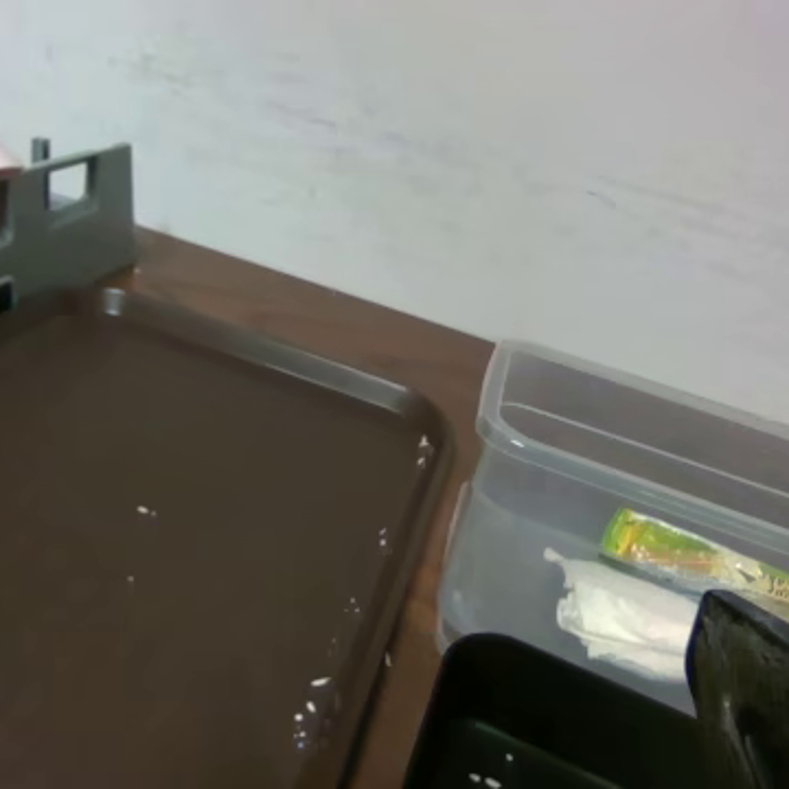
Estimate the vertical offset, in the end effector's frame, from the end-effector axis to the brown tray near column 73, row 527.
down by 12.2 centimeters
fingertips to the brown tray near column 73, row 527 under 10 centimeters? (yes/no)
no
